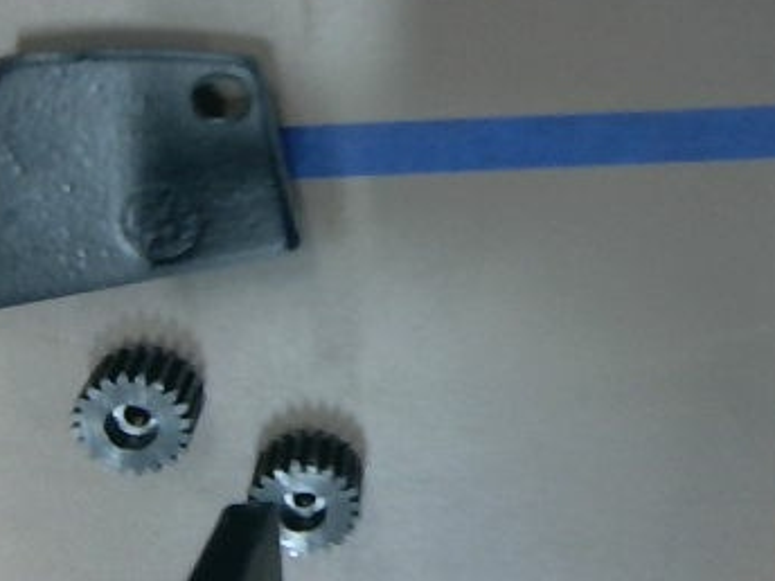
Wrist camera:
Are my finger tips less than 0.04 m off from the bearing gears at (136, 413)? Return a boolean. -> false
